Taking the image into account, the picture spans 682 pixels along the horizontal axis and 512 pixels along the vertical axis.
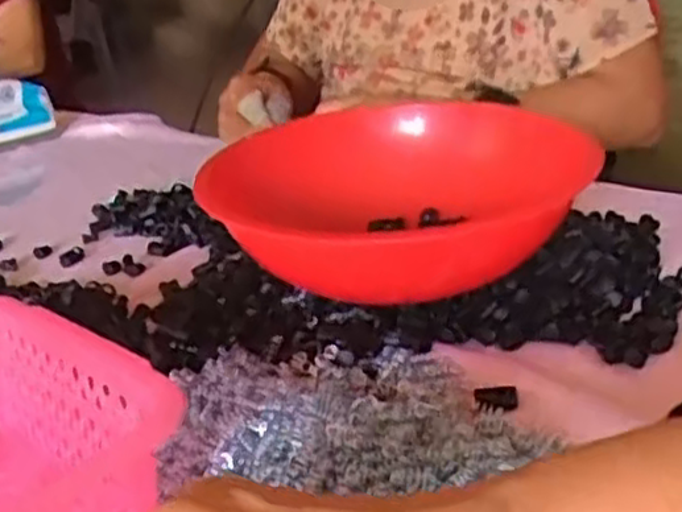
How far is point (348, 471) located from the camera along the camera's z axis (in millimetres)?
378

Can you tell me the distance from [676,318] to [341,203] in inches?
9.28

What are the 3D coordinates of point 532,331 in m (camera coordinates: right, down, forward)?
(0.114, 0.045, 0.521)

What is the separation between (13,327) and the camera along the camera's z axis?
0.457 meters

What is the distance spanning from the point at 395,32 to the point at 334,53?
0.290ft

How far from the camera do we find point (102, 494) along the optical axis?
32.6 centimetres

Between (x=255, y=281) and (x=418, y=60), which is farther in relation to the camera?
(x=418, y=60)

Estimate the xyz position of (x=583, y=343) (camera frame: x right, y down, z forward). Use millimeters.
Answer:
(140, 51, 505)

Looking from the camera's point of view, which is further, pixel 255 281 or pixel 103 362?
pixel 255 281

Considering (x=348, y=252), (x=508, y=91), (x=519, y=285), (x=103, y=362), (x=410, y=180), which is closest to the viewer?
(x=103, y=362)

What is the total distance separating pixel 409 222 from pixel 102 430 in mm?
303

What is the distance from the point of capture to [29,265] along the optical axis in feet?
2.317

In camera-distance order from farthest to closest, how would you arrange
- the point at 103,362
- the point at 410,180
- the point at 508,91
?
the point at 508,91 → the point at 410,180 → the point at 103,362

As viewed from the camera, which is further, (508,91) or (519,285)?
(508,91)

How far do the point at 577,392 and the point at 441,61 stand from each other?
524 mm

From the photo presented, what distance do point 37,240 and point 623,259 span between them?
485mm

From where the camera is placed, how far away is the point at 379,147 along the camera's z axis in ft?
2.061

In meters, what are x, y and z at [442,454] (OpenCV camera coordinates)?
(0.046, 0.089, 0.392)

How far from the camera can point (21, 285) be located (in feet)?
2.172

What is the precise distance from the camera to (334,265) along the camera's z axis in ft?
1.536

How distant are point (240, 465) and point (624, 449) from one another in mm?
216

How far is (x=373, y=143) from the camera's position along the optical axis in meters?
0.632

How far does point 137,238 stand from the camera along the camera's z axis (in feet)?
2.399
